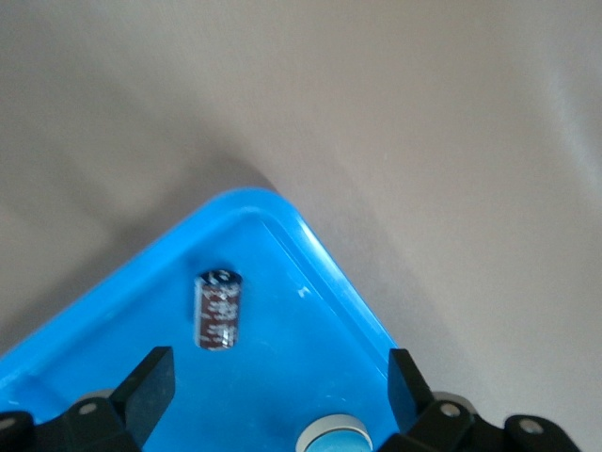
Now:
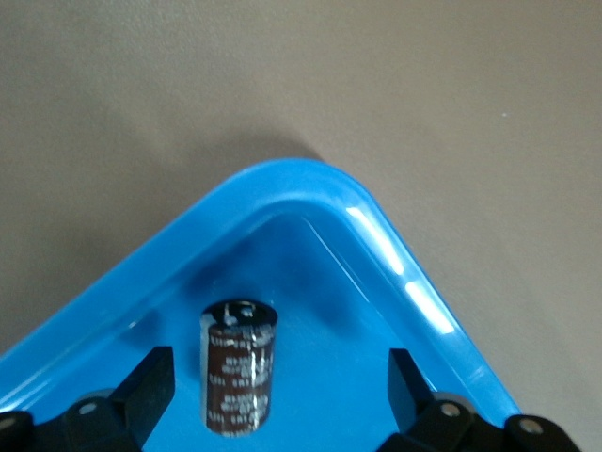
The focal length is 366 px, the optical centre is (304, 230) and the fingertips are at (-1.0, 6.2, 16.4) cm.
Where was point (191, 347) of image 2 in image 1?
[187, 299]
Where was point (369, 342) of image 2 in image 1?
[305, 302]
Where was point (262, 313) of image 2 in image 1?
[233, 277]
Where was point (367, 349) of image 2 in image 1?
[303, 306]
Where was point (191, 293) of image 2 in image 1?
[188, 265]
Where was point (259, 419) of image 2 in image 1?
[232, 340]
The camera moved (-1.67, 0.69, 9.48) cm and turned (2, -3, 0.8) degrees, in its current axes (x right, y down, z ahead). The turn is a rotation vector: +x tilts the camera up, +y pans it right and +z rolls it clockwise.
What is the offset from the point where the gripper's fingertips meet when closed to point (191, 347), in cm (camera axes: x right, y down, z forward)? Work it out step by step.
In image 1: (187, 299)
Lens distortion: small
Without the rotation = (187, 299) rotated by (-2, 3, -0.8) degrees = (208, 313)
Parallax in y = 313 - 347 = -34 px
Pixels from centre = 313 - 230 = 83 px
Depth = (focal length × move down - pixels from centre × move ahead) / parallax = (366 × 0.69 - 83 × 9.48) / (-34) = (252.54 - 786.84) / (-34) = -534.3 / (-34) = 15.7 cm
Right of the camera = (x - centre x) × depth / focal length = (191 - 304) × 15.7 / 366 = -4.8 cm
Down from the camera = (y - centre y) × depth / focal length = (347 - 230) × 15.7 / 366 = 5.0 cm
From the fingertips = (right, down, depth) - fingertips = (-4.8, 5.0, 15.7) - (-1.0, 6.2, 16.4) = (-3.8, -1.2, -0.7) cm
Between the fingers? maybe
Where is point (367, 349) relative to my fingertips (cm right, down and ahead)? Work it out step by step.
In image 1: (303, 306)
Lens distortion: small
Without the rotation = (303, 306) rotated by (-2, 3, -0.8) degrees = (323, 319)
Parallax in x = 323 - 367 = -44 px
Pixels from centre = 323 - 304 = 19 px
Depth = (focal length × move right - pixels from centre × move ahead) / parallax = (366 × (-1.67) - 19 × 9.48) / (-44) = (-611.22 - 180.12) / (-44) = -791.34 / (-44) = 18.0 cm
Right of the camera = (x - centre x) × depth / focal length = (367 - 304) × 18.0 / 366 = 3.1 cm
Down from the camera = (y - centre y) × depth / focal length = (349 - 230) × 18.0 / 366 = 5.9 cm
From the fingertips = (right, down, depth) - fingertips = (3.1, 5.9, 18.0) - (-1.0, 6.2, 16.4) = (4.1, -0.3, 1.6) cm
Between the fingers? no
